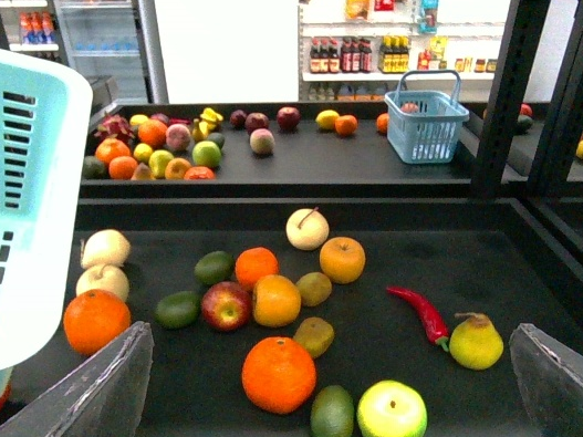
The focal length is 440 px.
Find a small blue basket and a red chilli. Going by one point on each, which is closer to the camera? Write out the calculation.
Small blue basket: pixel (425, 123), depth ≈ 131.6 cm
Red chilli: pixel (419, 311), depth ≈ 75.5 cm
Depths: 75.5 < 131.6
Closer: red chilli
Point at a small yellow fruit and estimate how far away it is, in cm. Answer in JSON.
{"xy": [326, 118], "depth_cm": 166.6}
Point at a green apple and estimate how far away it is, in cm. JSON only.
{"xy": [392, 416], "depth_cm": 53.3}
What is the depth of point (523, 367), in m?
0.09
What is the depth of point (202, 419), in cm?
59.1
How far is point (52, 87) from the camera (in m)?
0.41
